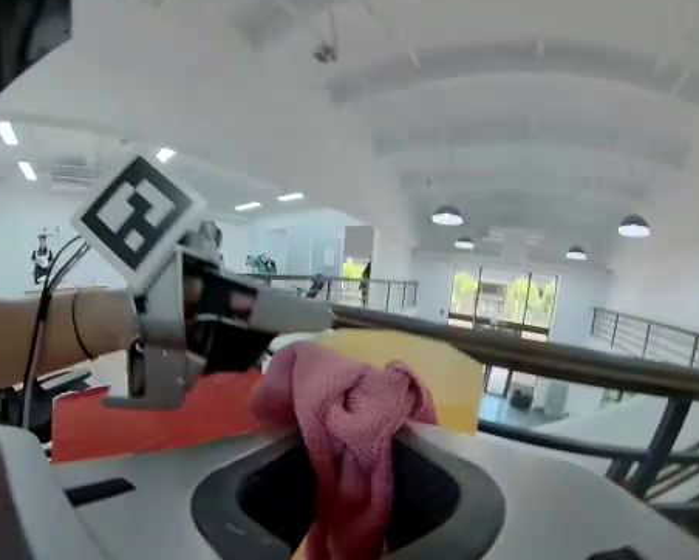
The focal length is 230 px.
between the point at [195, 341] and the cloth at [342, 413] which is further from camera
point at [195, 341]
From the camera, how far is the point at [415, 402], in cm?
8.7
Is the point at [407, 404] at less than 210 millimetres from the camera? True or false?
true
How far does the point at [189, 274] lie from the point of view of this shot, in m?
0.131
